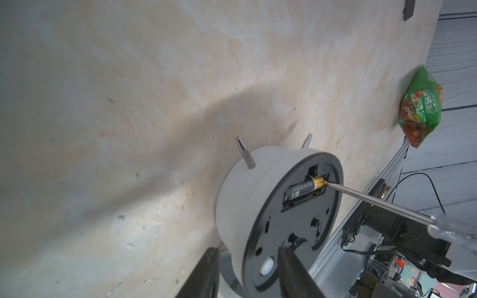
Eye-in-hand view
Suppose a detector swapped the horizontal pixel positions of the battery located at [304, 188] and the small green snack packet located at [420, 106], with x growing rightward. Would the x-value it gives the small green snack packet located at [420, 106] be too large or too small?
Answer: Too small.
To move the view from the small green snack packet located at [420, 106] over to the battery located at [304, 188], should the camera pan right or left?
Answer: Left.
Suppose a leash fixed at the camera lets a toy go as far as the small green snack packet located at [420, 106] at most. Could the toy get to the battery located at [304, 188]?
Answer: Yes.
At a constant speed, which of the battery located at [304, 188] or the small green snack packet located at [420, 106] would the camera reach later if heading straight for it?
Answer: The small green snack packet.
